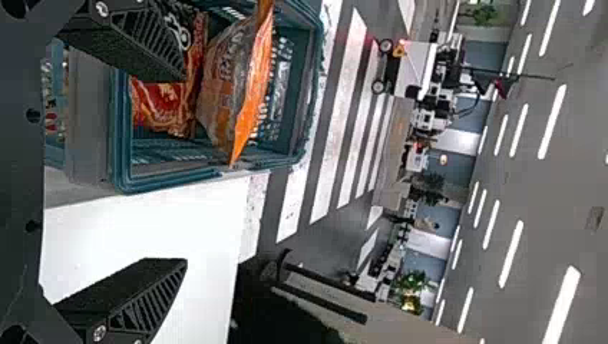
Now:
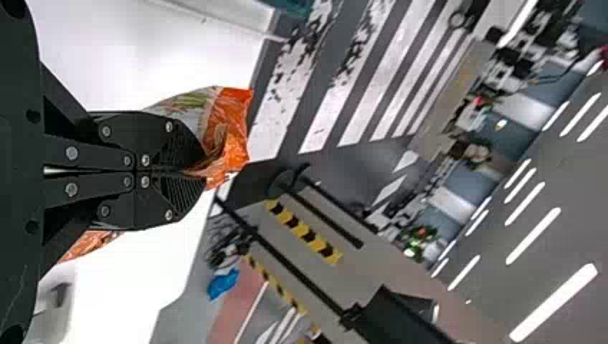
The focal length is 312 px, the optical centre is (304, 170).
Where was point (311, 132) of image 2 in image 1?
[283, 218]
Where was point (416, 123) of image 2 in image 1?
[372, 179]
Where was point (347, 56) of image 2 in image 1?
[297, 143]
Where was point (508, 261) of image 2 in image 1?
[501, 284]
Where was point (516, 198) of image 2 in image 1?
[482, 220]
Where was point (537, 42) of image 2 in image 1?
[444, 86]
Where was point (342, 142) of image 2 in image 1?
[312, 218]
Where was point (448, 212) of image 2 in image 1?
[427, 252]
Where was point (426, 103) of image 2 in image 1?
[375, 159]
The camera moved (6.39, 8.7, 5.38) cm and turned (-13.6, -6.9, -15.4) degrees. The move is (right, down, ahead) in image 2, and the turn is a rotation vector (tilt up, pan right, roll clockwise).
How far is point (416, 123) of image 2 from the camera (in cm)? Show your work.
Match in image 1: (372, 179)
Lens distortion: small
Without the rotation = (372, 179) rotated by (13.6, 6.9, 15.4) degrees = (419, 128)
Disparity in y = 128 - 123 = 5 px, too small to triangulate
Estimated depth ≈ 577.1 cm
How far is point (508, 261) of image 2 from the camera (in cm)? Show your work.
Match in image 1: (501, 284)
Lens distortion: small
Without the rotation = (501, 284) rotated by (13.6, 6.9, 15.4) degrees = (511, 264)
Disparity in x = 511 - 508 = 3 px, too small to triangulate
Estimated depth ≈ 550.0 cm
